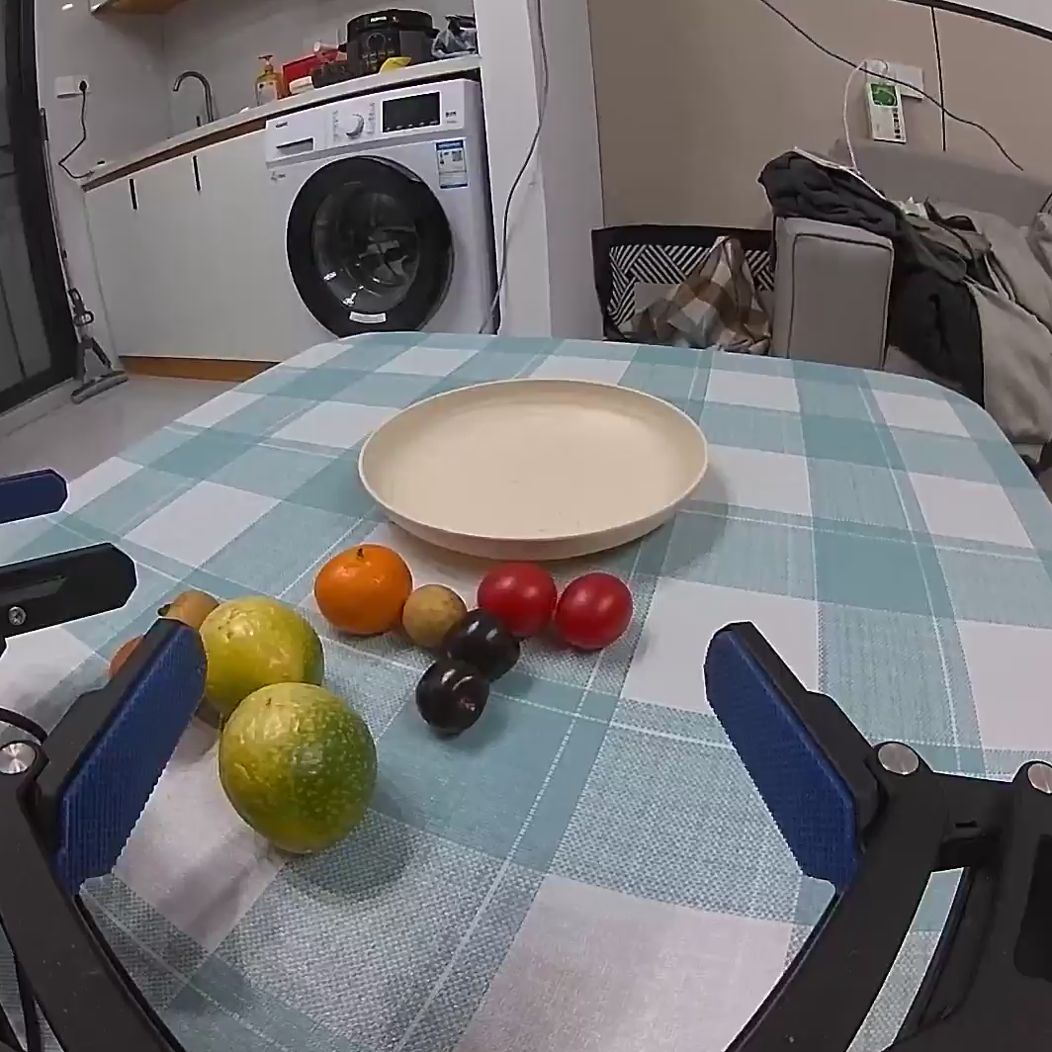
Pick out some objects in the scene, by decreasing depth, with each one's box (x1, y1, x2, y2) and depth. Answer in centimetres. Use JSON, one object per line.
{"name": "white washing machine", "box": [265, 79, 496, 343], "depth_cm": 147.3}
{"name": "black rice cooker", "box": [345, 9, 436, 74], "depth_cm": 144.0}
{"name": "beige round plate", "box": [360, 379, 708, 560], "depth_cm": 35.6}
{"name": "red cherry tomato", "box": [477, 562, 558, 639], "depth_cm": 22.6}
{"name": "red cherry tomato", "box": [555, 572, 632, 651], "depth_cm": 21.7}
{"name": "dark purple grape", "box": [442, 608, 520, 680], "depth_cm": 21.1}
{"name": "dark purple grape", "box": [415, 658, 490, 736], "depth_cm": 19.1}
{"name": "green citrus fruit", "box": [199, 596, 323, 718], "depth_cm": 18.4}
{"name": "green citrus fruit", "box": [219, 682, 377, 853], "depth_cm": 14.2}

